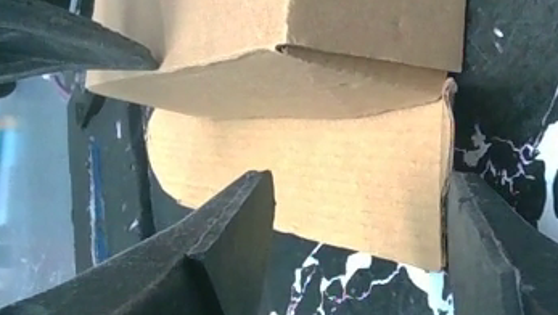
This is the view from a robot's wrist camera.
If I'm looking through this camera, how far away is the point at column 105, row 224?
18.5 in, roughly.
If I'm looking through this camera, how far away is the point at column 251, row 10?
6.5 in, roughly.
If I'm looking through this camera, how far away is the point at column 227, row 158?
10.8 in, roughly.
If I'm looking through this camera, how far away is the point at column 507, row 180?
6.2 in, roughly.
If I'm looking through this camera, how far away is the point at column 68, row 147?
22.9 in, roughly.
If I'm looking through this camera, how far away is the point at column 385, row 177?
7.5 in, roughly.
